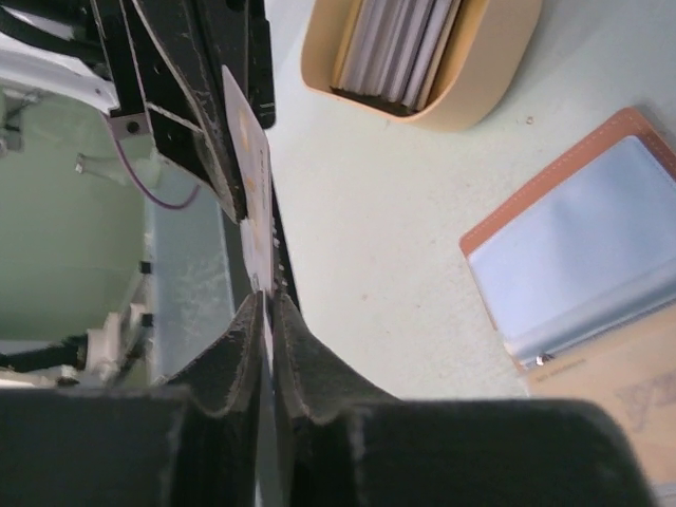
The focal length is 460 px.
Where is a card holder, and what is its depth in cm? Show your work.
Position in the image: (593, 250)
Endpoints: (535, 177), (643, 316)
Size in the image = sqrt((643 - 535)^2 + (316 - 177)^2) = 176 px
Real size: about 8.0 cm
Distance from the camera = focal length * real size / size in the image = 460 * 8.0 / 176 = 20.9 cm
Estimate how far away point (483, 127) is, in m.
0.262
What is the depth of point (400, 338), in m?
0.304
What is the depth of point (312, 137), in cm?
43.5
